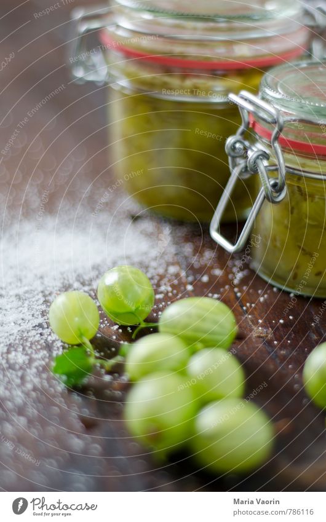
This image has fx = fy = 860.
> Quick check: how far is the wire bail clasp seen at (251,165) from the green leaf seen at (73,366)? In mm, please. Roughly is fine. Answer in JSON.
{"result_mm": 85}
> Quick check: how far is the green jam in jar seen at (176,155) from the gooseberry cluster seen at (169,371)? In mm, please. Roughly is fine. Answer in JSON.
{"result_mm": 100}
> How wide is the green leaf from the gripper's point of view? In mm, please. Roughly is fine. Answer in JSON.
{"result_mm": 11}
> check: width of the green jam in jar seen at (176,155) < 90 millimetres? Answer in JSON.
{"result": true}
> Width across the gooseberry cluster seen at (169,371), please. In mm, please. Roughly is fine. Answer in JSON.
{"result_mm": 44}
